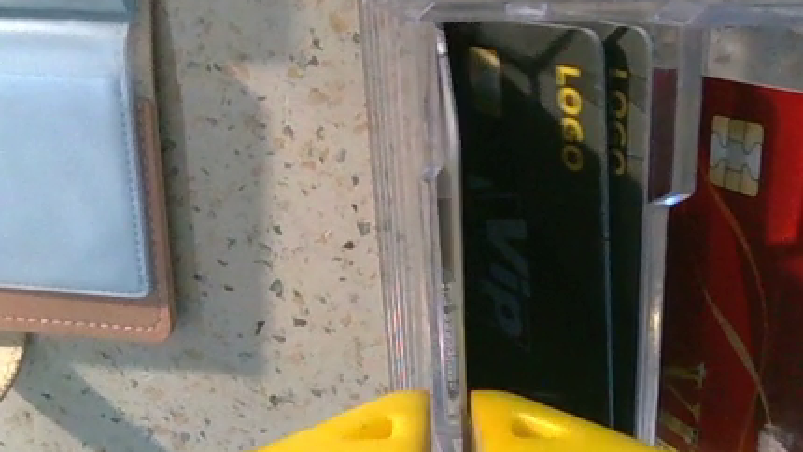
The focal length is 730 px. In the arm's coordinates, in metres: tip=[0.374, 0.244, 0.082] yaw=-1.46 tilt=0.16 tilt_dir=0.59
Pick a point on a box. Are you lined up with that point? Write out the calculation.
Box: pixel (402, 185)
Spot straight below the gripper: (463, 294)
Gap right in the picture ≈ -0.015 m
Gap up in the picture ≈ 0.007 m
Picture right, in the arm's axes = (cos(yaw), sin(yaw)) = (cos(-1.46), sin(-1.46)) = (0.111, -0.994)
Picture up, in the arm's axes = (-sin(yaw), cos(yaw)) = (0.994, 0.111)
Move = gap right × picture right + gap up × picture up = -0.015 × (0.111, -0.994) + 0.007 × (0.994, 0.111) = (0.005, 0.016) m
New position = tip + move = (0.374, 0.244) + (0.005, 0.016) = (0.379, 0.260) m
Length of the move = √(0.005² + 0.016²) = 0.017 m
Lined up (within 0.02 m)? 0.017 < 0.02, so yes
